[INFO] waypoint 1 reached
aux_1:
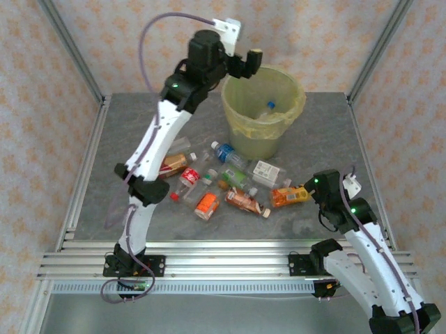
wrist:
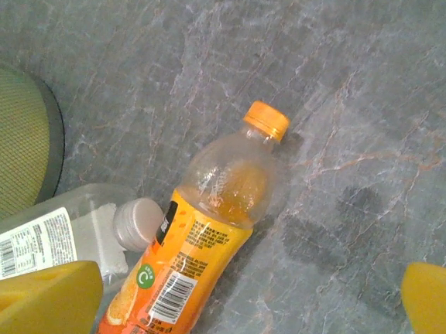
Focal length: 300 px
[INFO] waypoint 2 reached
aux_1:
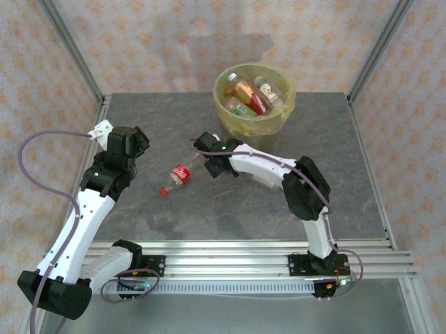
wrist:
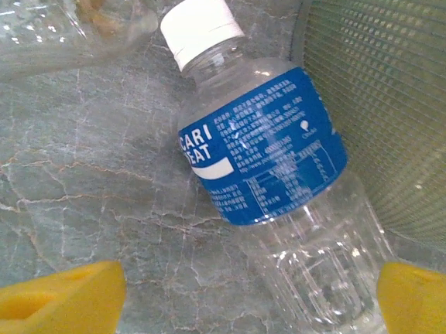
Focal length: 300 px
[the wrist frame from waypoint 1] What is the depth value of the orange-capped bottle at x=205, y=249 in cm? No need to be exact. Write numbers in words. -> nineteen centimetres
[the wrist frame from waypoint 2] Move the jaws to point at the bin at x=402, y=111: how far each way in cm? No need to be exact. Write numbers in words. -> five centimetres right / four centimetres up
